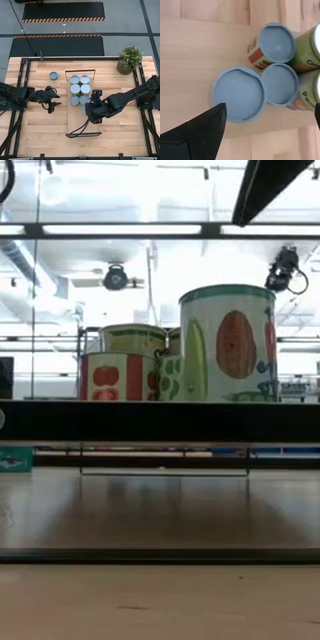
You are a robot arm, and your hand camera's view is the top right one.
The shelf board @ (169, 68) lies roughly 186 millimetres from the fingertips.
